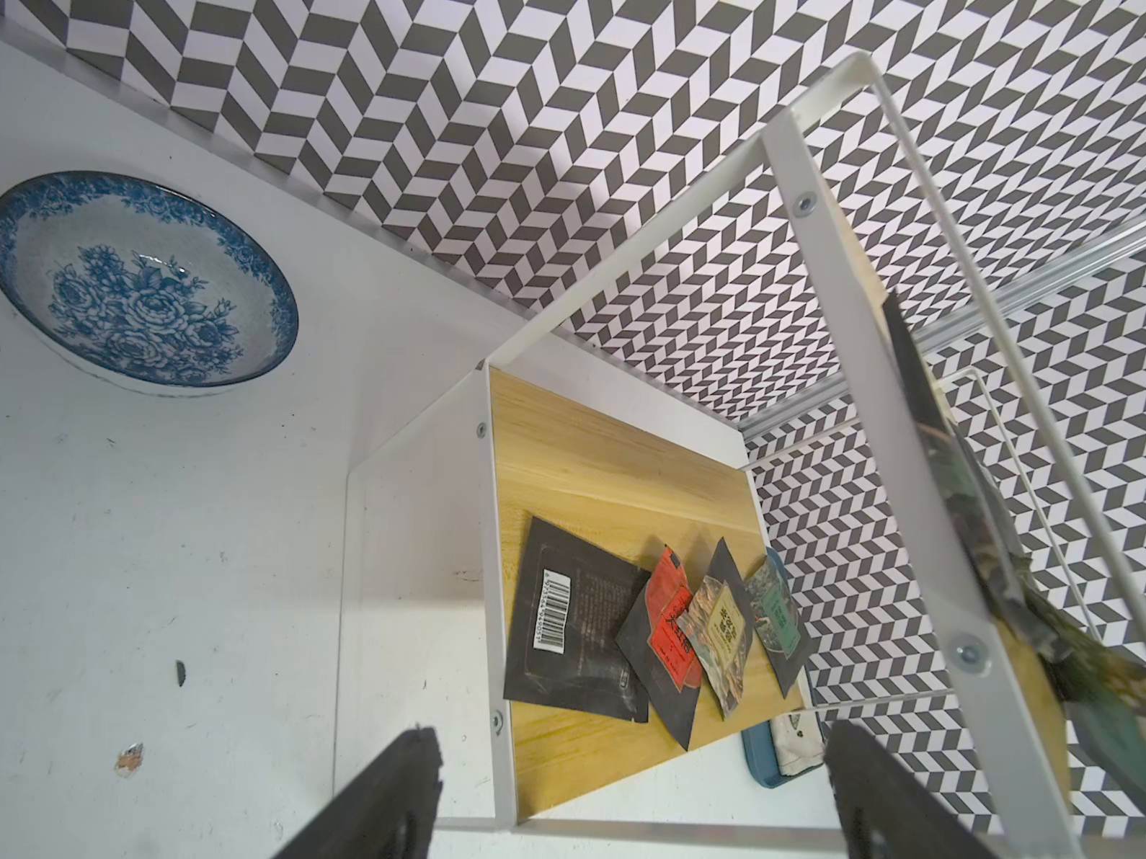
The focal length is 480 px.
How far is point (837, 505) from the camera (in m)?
0.858
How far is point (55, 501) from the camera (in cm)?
24.2
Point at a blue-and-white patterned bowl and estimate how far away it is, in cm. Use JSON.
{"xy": [140, 280], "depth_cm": 27.8}
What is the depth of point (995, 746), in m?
0.105
